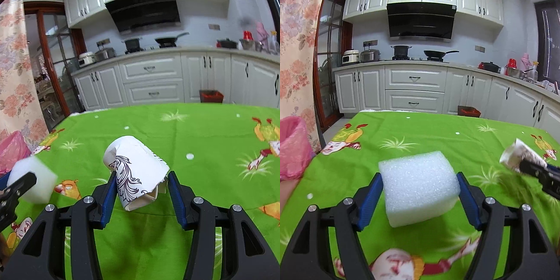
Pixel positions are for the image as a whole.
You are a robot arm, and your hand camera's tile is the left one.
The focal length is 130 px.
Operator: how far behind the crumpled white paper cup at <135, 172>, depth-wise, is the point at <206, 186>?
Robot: roughly 4.3 cm
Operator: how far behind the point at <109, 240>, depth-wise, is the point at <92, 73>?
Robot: roughly 144.9 cm
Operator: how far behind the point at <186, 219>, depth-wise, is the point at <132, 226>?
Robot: roughly 6.5 cm
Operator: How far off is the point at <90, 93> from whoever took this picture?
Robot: roughly 176.9 cm
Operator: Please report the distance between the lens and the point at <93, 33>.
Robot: roughly 162.7 cm
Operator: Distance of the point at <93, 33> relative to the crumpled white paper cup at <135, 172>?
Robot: roughly 252.7 cm
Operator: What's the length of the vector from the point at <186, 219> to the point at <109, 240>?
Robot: roughly 10.6 cm
